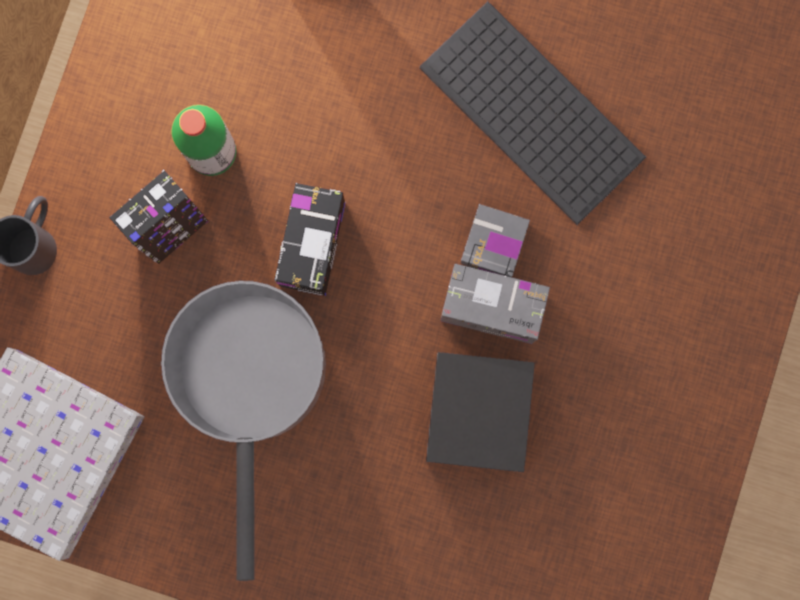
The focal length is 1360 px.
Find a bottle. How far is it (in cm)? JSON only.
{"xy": [204, 140], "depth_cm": 168.6}
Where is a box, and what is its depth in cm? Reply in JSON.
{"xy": [55, 452], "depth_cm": 173.1}
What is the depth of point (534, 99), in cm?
181.7
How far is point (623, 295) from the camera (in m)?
1.802
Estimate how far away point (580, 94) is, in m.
1.818
